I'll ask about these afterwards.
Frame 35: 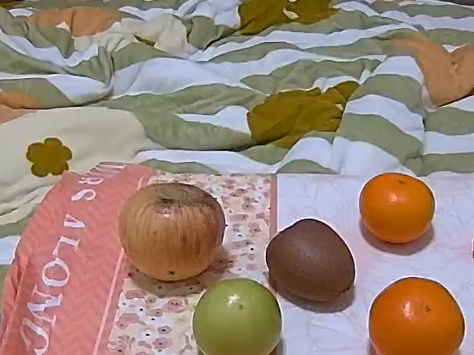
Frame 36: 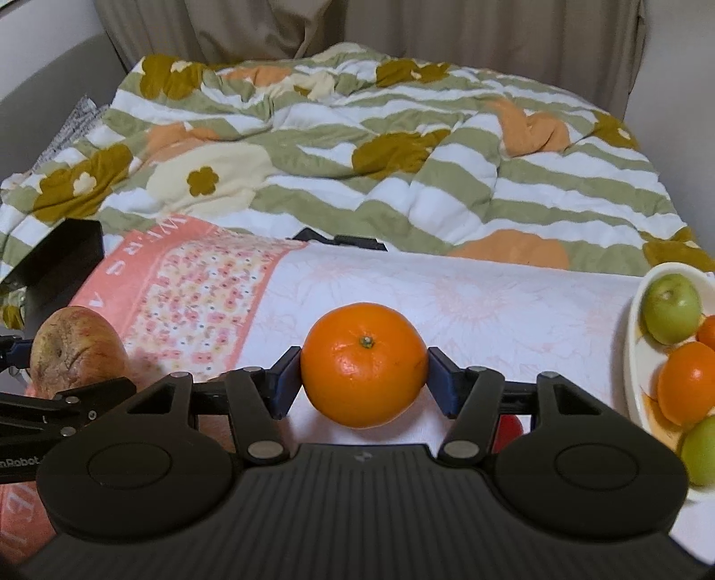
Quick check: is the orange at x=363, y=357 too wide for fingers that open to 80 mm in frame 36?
No
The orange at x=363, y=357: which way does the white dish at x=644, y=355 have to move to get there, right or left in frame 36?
left
